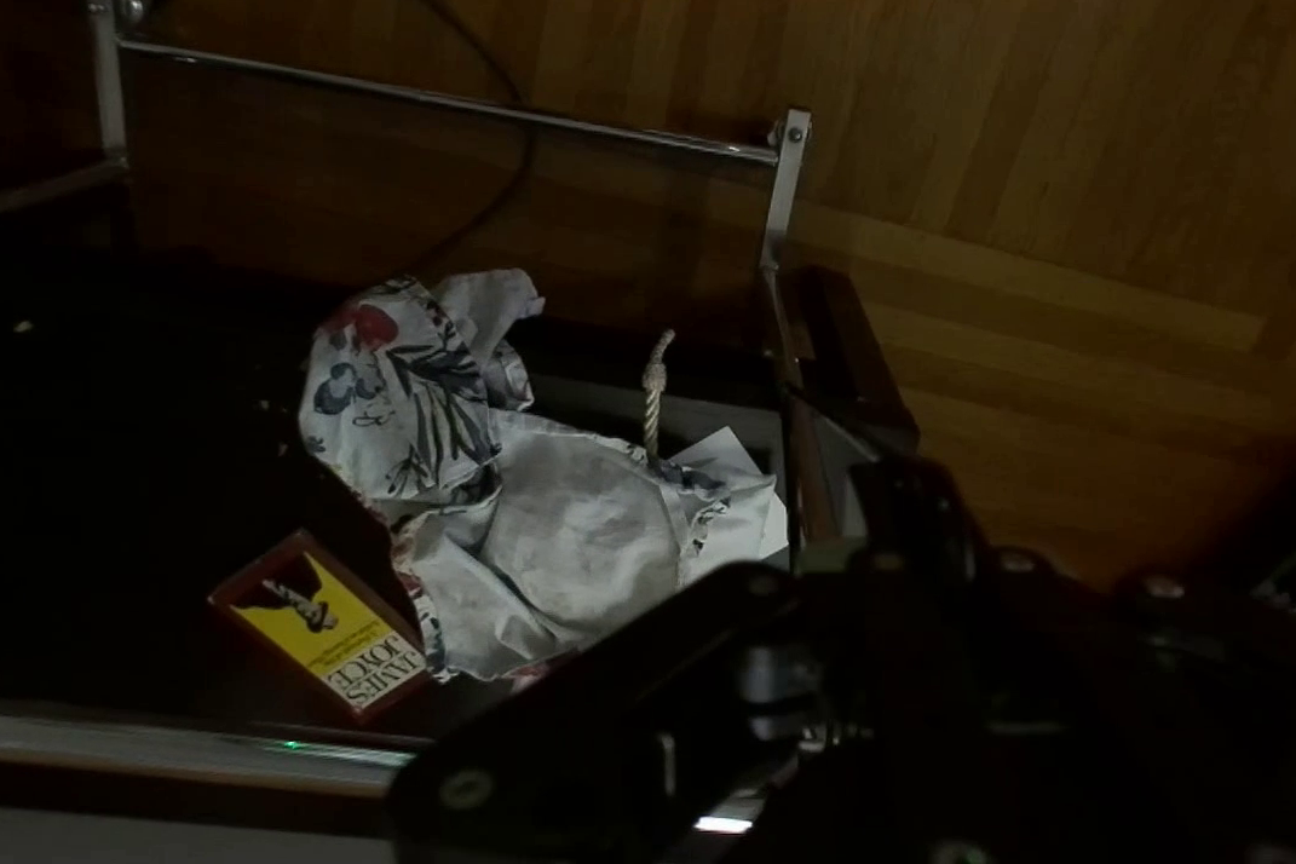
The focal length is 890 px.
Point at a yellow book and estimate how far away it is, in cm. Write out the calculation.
Position in the image: (349, 640)
Opposite edges: (252, 561), (405, 696)
Size in the image = √((405 − 252)² + (696 − 561)²) = 204 px
Actual size ≈ 18.7 cm
Depth = focal length × actual size ÷ size in the image = 890 × 18.7 ÷ 204 = 81.6 cm
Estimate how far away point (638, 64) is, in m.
1.032
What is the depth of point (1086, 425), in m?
1.284
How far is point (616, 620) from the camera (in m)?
0.739
